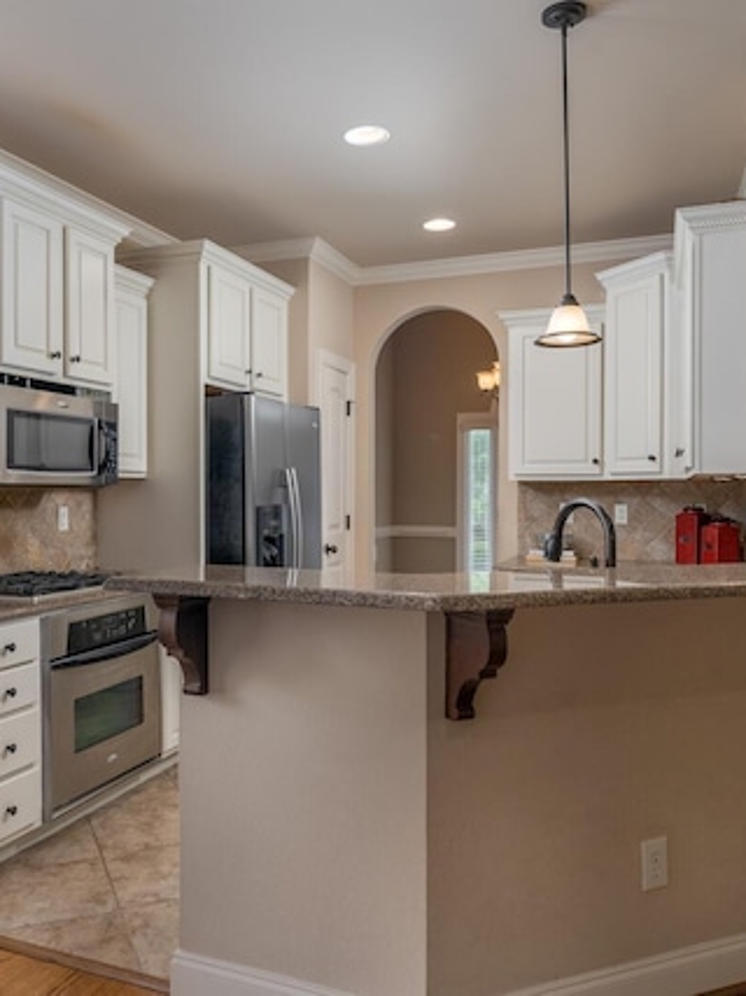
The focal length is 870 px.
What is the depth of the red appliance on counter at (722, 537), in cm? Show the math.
Opposite edges: (722, 516), (722, 564)
Actual size ≈ 23.3 cm
Apparent size = 564 − 516 = 48 px
Depth = focal length × actual size ÷ apparent size = 870 × 23.3 ÷ 48 = 422.3 cm
